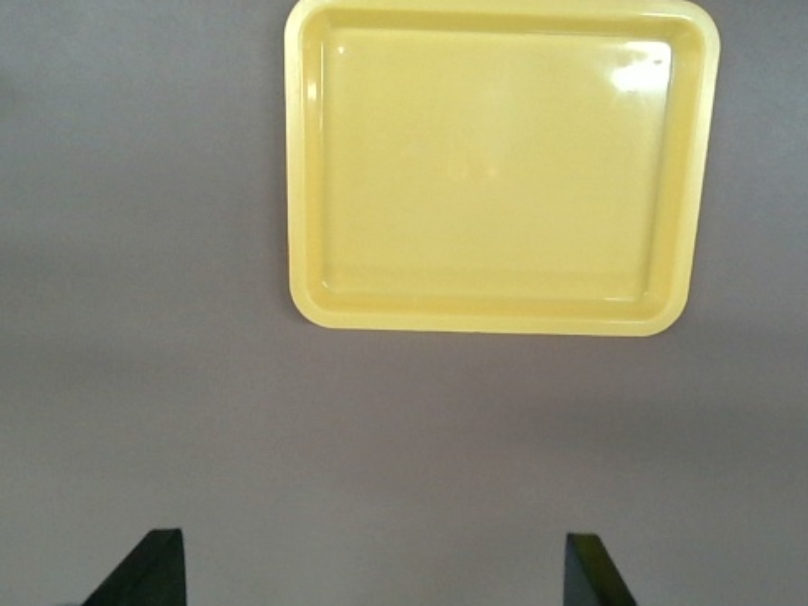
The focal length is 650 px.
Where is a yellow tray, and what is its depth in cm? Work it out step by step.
Pixel: (499, 159)
Edges: (286, 157), (704, 168)
Size in the image = √((704 - 286)² + (168 - 157)²) = 418 px
True size ≈ 33.3 cm
Depth = focal length × true size / size in the image = 650 × 33.3 / 418 = 51.8 cm
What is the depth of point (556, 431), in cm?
59.7
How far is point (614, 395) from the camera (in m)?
0.588
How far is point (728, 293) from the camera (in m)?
0.565
